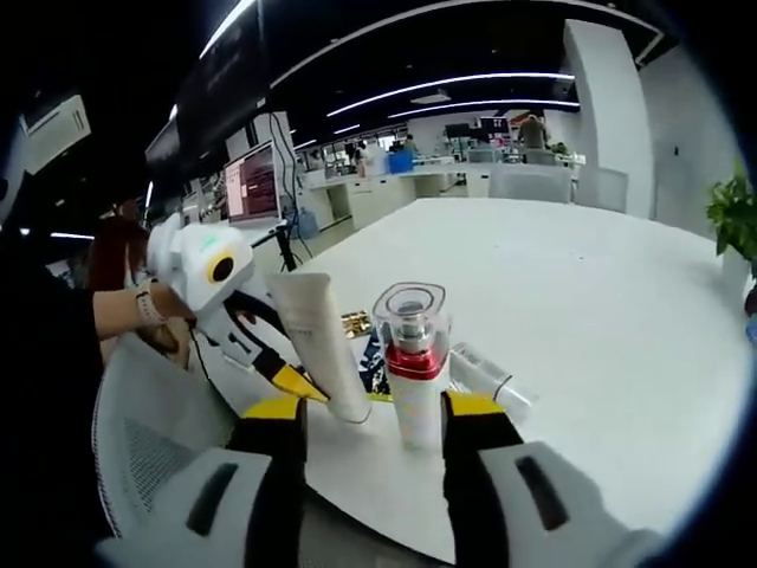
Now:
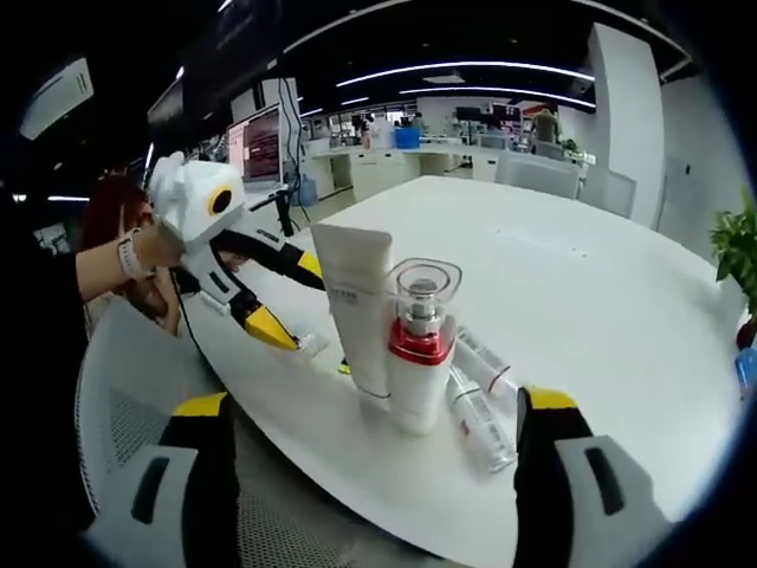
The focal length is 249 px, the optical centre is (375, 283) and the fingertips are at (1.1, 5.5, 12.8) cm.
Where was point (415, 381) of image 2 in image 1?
[414, 397]
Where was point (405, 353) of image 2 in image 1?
[402, 371]
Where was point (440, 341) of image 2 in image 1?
[433, 356]
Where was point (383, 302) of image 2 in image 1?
[380, 326]
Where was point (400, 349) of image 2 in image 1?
[398, 368]
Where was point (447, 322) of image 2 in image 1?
[438, 338]
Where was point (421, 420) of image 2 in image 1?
[423, 433]
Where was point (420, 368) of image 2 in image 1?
[417, 384]
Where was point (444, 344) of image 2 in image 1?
[437, 359]
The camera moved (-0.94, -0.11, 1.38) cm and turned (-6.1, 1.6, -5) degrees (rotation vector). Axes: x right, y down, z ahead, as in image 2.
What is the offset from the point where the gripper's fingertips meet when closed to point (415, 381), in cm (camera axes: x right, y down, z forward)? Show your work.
In image 1: (414, 397)
Lens distortion: small
Corrected for the turn = (414, 397) rotated by (6.1, -1.6, 5) degrees = (397, 369)
Disparity in x = 397 − 415 = -18 px
Pixels from centre = 397 − 375 = 22 px
Depth = (focal length × move right − pixels from centre × move ahead) ÷ disparity = (249 × (-0.94) − 22 × 1.38) ÷ (-18) = (-234.06 − 30.36) ÷ (-18) = -264.42 ÷ (-18) = 14.7 cm
Right of the camera ≈ 2.5 cm
Down from the camera ≈ 6.2 cm
From the fingertips = (right, down, depth) − fingertips = (2.5, 6.2, 14.7) − (1.1, 5.5, 12.8) = (1.4, 0.7, 1.9) cm
Is that point where the fingertips would close? no
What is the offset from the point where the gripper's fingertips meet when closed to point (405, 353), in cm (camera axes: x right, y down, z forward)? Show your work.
In image 1: (402, 371)
Lens distortion: small
Corrected for the turn = (402, 371) rotated by (6.1, -1.6, 5) degrees = (388, 344)
Disparity in x = 388 − 405 = -17 px
Pixels from centre = 388 − 375 = 13 px
Depth = (focal length × move right − pixels from centre × move ahead) ÷ disparity = (249 × (-0.94) − 13 × 1.38) ÷ (-17) = (-234.06 − 17.94) ÷ (-17) = -252 ÷ (-17) = 14.8 cm
Right of the camera = (x − centre x) × depth ÷ focal length = (405 − 375) × 14.8 ÷ 249 = 1.8 cm
Down from the camera = (y − centre y) × depth ÷ focal length = (353 − 283) × 14.8 ÷ 249 = 4.2 cm
From the fingertips = (right, down, depth) − fingertips = (1.8, 4.2, 14.8) − (1.1, 5.5, 12.8) = (0.7, -1.3, 2.0) cm
Is that point where the fingertips would close? no
